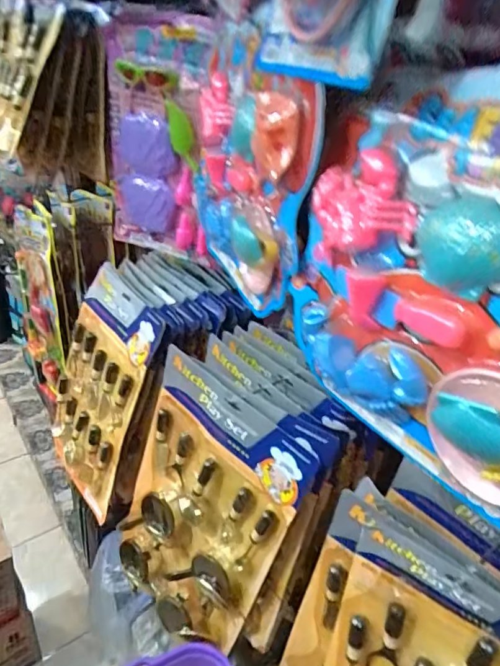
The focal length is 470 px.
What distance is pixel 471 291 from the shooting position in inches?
11.39

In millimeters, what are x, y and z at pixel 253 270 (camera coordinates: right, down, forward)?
(3, -63, 481)

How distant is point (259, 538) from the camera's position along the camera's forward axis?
2.155ft

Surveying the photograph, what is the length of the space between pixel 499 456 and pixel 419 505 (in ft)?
1.208

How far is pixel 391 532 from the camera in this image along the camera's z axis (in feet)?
1.676

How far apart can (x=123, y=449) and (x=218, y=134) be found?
0.625 m

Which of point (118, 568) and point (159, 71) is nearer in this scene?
point (159, 71)

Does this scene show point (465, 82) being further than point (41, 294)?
No

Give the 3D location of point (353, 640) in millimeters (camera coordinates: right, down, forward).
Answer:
(121, 359, 553)

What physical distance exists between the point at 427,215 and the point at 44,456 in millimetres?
2000

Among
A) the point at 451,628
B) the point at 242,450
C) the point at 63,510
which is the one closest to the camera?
the point at 451,628

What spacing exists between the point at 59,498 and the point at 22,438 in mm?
459

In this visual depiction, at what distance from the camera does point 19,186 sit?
5.292 ft

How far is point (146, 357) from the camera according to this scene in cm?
81.0

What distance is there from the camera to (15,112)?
84.6 centimetres

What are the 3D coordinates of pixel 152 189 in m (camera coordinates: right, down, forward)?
(-0.170, -0.249, 0.821)

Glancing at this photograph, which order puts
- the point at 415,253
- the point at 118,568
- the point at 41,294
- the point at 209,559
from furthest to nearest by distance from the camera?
the point at 41,294, the point at 118,568, the point at 209,559, the point at 415,253

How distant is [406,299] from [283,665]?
718 mm

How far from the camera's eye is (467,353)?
0.982 feet

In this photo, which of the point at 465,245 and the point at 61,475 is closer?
the point at 465,245

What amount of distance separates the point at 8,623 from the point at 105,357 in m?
0.853

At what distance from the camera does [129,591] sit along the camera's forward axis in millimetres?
1127

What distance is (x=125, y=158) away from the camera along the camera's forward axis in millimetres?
837
